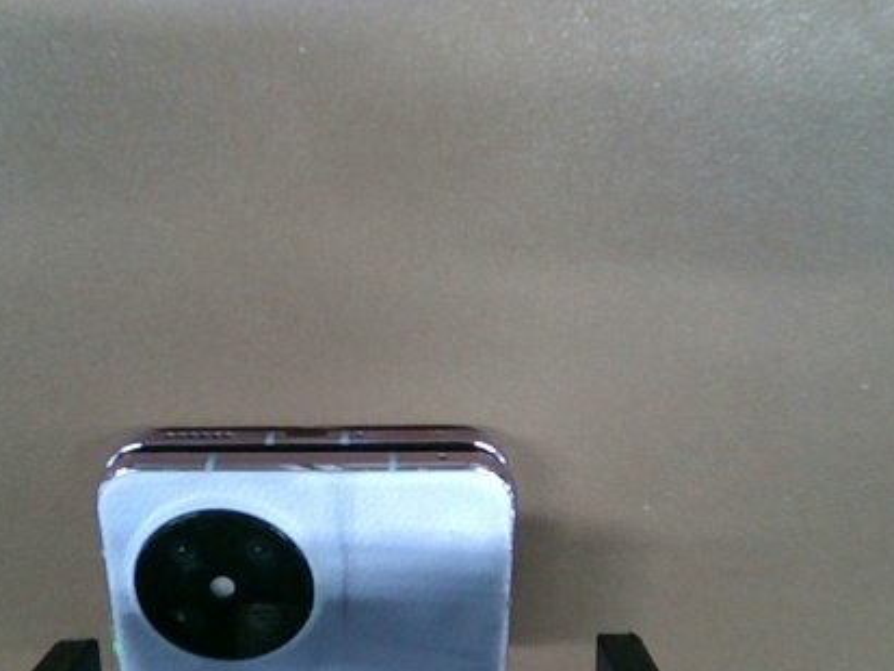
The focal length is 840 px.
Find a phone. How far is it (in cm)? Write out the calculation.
Pixel: (310, 579)
Endpoints: (115, 627), (507, 627)
Size in pixels = 507 - 115 = 392 px
True size ≈ 6.9 cm
Distance = focal length * true size / size in pixels = 840 * 6.9 / 392 = 14.8 cm
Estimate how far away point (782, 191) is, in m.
0.14
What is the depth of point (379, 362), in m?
0.15
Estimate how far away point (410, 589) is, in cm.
14.6
